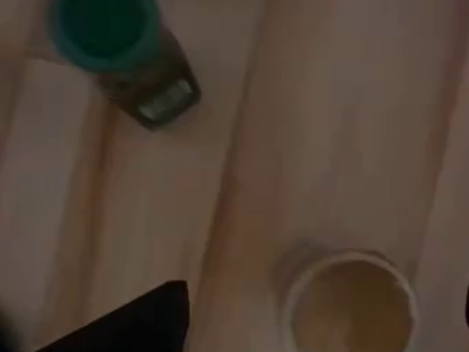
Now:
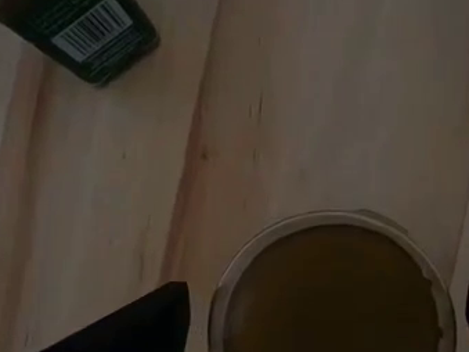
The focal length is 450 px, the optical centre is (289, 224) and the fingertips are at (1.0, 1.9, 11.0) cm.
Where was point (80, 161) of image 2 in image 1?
[138, 188]
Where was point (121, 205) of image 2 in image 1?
[170, 222]
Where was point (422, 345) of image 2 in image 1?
[398, 331]
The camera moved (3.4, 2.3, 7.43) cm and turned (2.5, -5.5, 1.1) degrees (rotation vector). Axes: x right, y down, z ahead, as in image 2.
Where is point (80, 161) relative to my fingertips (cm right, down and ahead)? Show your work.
Match in image 1: (138, 188)
Lens distortion: small
Without the rotation = (138, 188) rotated by (-2.5, 5.5, -1.1) degrees = (185, 211)
Shift in x = 185 - 80 = 105 px
Pixels from centre = 185 - 289 = -104 px
Depth = (focal length * move right - pixels from centre * move ahead) / shift = (450 * 3.4 - (-104) * 7.43) / 105 = (1530 - (-772.72)) / 105 = 2302.72 / 105 = 21.9 cm
Right of the camera = (x - centre x) * depth / focal length = (80 - 289) * 21.9 / 450 = -10.2 cm
Down from the camera = (y - centre y) * depth / focal length = (161 - 224) * 21.9 / 450 = -3.1 cm
Offset = (right, down, depth) - fingertips = (-10.2, -3.1, 21.9) - (1.0, 1.9, 11.0) = (-11.2, -5.0, 10.9) cm
If I closed now, would that point be between the fingertips? no
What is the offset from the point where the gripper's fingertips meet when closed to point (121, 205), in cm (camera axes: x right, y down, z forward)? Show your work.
Match in image 1: (170, 222)
Lens distortion: small
Without the rotation = (170, 222) rotated by (-2.5, 5.5, -1.1) degrees = (215, 243)
Shift in x = 215 - 121 = 94 px
Pixels from centre = 215 - 289 = -74 px
Depth = (focal length * move right - pixels from centre * move ahead) / shift = (450 * 3.4 - (-74) * 7.43) / 94 = (1530 - (-549.82)) / 94 = 2079.82 / 94 = 22.1 cm
Right of the camera = (x - centre x) * depth / focal length = (121 - 289) * 22.1 / 450 = -8.3 cm
Down from the camera = (y - centre y) * depth / focal length = (205 - 224) * 22.1 / 450 = -0.9 cm
Offset = (right, down, depth) - fingertips = (-8.3, -0.9, 22.1) - (1.0, 1.9, 11.0) = (-9.3, -2.8, 11.1) cm
If I closed now, would that point be between the fingertips? no
